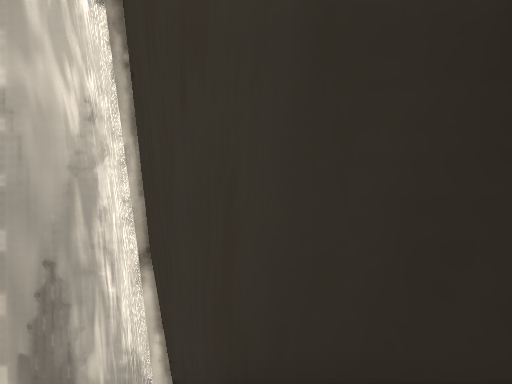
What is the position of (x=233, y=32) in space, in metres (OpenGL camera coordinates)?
(-0.016, 0.110, -0.206)

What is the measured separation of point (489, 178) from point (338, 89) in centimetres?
6.2

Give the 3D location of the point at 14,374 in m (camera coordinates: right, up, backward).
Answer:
(-0.043, -0.033, -0.053)

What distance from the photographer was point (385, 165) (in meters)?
0.097

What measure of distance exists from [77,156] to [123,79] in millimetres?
2117

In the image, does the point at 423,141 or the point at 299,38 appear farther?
the point at 299,38

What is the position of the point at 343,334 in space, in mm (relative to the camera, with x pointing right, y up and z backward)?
(38, -62, -130)

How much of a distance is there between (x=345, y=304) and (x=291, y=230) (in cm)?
4.9

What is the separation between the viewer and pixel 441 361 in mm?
87

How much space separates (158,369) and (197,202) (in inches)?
68.88

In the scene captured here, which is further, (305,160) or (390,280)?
(305,160)

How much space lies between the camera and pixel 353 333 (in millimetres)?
123

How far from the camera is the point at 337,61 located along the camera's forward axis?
4.43 inches

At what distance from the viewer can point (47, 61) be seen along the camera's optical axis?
0.109 metres

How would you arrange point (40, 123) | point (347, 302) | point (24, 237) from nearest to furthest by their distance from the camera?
1. point (24, 237)
2. point (40, 123)
3. point (347, 302)

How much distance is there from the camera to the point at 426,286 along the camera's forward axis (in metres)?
0.088

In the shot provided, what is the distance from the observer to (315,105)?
12.9 cm

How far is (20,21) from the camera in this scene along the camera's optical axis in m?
0.083

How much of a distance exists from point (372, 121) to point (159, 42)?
557 millimetres

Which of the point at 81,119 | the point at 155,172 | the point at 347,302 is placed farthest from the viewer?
the point at 155,172

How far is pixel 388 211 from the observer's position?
98 mm

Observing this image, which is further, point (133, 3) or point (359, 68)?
point (133, 3)

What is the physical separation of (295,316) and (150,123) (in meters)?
0.912
